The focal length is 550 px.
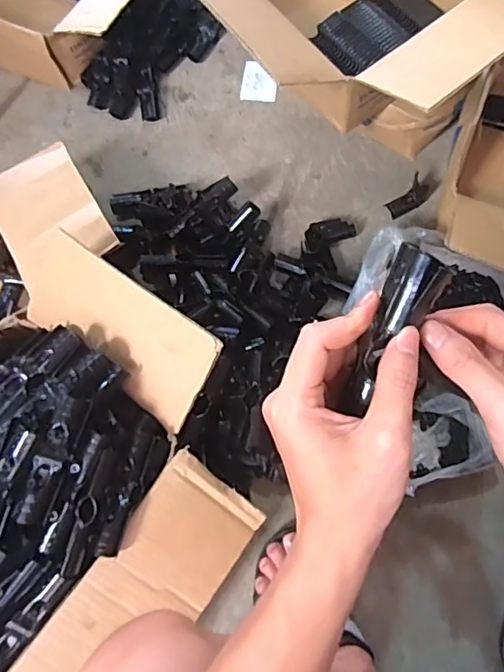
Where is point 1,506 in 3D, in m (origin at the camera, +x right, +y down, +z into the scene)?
(-0.254, 0.169, 0.626)

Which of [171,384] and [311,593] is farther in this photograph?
[171,384]

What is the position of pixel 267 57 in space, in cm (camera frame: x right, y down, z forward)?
(1.7, -33.1, 61.1)

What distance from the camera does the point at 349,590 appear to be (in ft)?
1.01

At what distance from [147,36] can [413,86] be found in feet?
1.95

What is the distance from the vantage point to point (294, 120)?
0.96m

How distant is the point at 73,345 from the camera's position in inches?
26.73

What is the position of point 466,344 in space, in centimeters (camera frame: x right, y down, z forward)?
(12.4, 0.4, 30.9)

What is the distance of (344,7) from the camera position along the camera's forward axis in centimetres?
82.1

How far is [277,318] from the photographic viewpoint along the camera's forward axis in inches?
31.44

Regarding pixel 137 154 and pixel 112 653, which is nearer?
pixel 112 653

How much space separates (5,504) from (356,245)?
1.922ft

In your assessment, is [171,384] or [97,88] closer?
[171,384]

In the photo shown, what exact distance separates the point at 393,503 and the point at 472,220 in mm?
505

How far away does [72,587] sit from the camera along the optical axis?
0.66 m

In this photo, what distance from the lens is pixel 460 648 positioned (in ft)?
2.40

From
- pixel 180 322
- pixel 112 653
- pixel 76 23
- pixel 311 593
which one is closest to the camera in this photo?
pixel 311 593

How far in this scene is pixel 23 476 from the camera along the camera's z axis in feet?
2.04

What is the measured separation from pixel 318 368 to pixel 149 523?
0.44 meters

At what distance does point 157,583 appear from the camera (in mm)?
679

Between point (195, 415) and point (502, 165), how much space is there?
614 millimetres

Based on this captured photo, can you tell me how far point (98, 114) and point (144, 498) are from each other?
0.70 meters

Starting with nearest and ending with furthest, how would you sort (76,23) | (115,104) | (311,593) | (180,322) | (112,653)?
(311,593) < (112,653) < (180,322) < (76,23) < (115,104)
